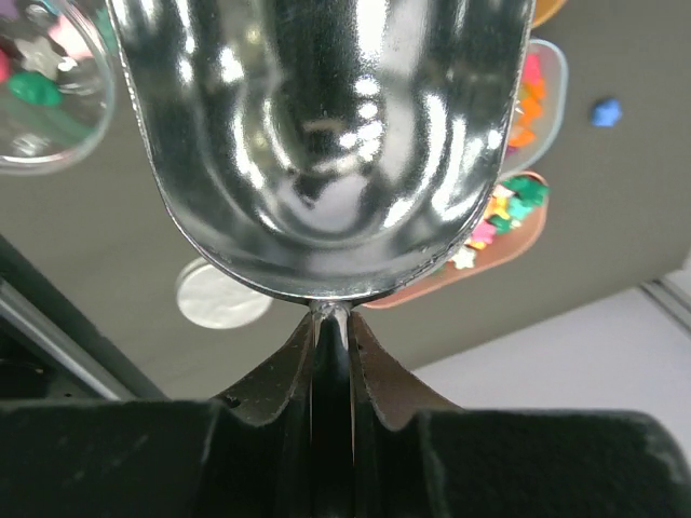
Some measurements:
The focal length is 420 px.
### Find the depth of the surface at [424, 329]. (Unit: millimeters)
about 521 mm

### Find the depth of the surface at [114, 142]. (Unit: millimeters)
about 280 mm

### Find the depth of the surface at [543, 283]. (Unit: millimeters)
about 526 mm

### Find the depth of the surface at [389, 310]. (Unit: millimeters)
about 478 mm

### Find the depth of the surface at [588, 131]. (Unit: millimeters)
about 385 mm

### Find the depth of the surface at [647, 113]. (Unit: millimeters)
about 391 mm

